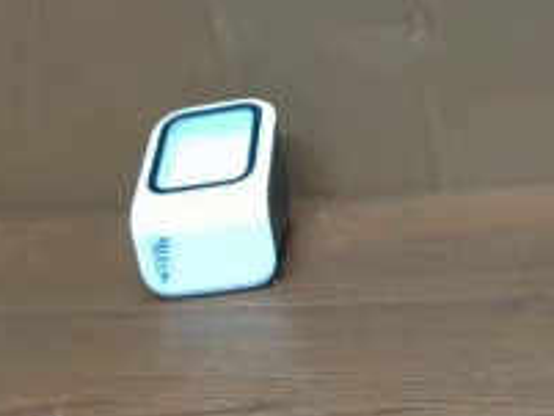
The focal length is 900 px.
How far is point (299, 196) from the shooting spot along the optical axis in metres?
0.684

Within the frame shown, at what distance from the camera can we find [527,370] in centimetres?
41.9

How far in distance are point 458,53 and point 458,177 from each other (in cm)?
9.0

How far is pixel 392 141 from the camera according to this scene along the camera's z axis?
0.642 meters

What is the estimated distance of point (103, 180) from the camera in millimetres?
753

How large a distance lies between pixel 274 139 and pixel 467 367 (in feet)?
0.738

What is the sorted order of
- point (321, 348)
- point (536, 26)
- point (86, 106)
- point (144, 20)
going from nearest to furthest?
1. point (321, 348)
2. point (536, 26)
3. point (144, 20)
4. point (86, 106)

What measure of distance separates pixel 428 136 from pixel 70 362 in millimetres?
287

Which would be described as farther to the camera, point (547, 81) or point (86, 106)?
point (86, 106)

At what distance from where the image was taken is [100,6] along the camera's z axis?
26.78 inches

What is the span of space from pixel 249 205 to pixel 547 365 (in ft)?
0.669

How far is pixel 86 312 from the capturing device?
0.582 m

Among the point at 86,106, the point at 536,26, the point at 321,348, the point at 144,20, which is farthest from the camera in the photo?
the point at 86,106

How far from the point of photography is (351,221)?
0.618 m

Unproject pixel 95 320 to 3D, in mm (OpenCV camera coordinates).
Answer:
(-114, 72, 566)

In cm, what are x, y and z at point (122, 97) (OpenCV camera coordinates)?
(-12.0, -8.6, 70.9)

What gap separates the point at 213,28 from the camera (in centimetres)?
65.3

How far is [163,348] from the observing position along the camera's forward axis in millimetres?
517

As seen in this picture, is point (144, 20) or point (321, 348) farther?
point (144, 20)

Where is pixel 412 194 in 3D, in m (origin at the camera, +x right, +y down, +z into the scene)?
(0.098, -0.009, 0.644)

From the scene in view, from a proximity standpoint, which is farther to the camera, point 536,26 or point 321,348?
point 536,26

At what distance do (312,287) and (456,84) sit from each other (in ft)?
0.580

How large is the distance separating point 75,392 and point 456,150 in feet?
1.004
